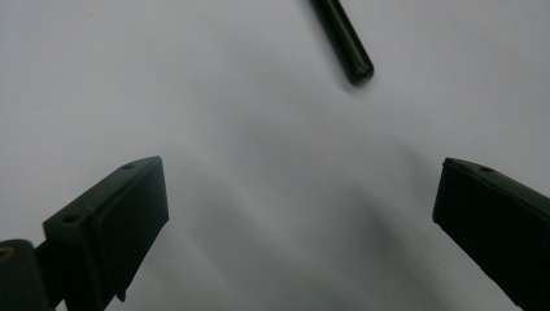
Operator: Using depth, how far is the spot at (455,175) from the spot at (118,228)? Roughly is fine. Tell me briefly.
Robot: Around 9cm, point to point.
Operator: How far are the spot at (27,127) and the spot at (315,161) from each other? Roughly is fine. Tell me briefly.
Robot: approx 12cm
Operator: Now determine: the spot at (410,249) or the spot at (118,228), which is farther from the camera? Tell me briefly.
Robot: That's the spot at (410,249).
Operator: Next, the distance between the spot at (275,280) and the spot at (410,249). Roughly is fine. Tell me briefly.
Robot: Roughly 5cm in a straight line.
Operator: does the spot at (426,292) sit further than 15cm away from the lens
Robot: no
